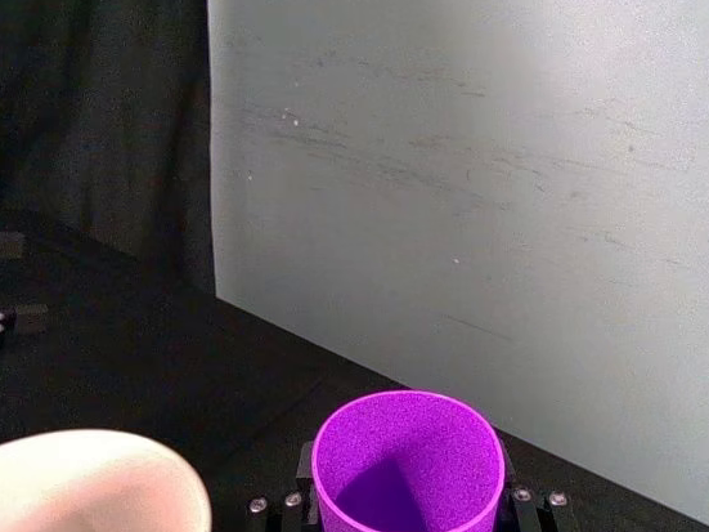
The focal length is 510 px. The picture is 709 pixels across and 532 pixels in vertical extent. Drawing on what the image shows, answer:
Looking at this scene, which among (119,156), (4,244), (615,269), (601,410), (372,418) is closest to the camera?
(372,418)

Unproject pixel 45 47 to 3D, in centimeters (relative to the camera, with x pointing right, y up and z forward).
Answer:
(-44.8, 31.8, 74.6)

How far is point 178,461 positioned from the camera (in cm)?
26.5

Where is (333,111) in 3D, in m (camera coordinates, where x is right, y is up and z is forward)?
(-0.032, 0.243, 0.804)

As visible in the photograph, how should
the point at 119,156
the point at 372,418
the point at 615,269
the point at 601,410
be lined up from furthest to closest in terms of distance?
the point at 119,156, the point at 601,410, the point at 615,269, the point at 372,418

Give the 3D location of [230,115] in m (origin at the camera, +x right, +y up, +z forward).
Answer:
(-0.220, 0.268, 0.912)

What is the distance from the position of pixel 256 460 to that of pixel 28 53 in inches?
27.40

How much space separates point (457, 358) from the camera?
0.794 metres

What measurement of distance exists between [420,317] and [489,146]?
0.935ft

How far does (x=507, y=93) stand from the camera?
66.5 centimetres

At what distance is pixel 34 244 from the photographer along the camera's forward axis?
671 mm

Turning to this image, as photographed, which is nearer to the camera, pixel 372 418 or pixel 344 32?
pixel 372 418

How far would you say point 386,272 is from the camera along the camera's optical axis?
2.694 ft

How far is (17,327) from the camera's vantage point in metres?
0.330

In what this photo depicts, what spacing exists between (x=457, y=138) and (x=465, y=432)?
24.21 inches

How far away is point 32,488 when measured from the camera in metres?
0.261

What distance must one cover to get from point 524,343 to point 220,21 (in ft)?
2.398

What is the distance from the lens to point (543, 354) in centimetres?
72.2

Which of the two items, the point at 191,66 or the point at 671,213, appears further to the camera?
the point at 191,66

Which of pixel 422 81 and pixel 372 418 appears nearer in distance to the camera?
pixel 372 418

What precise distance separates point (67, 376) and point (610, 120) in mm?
647

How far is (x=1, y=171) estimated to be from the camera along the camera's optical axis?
0.769 metres

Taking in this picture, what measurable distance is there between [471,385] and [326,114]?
489 mm
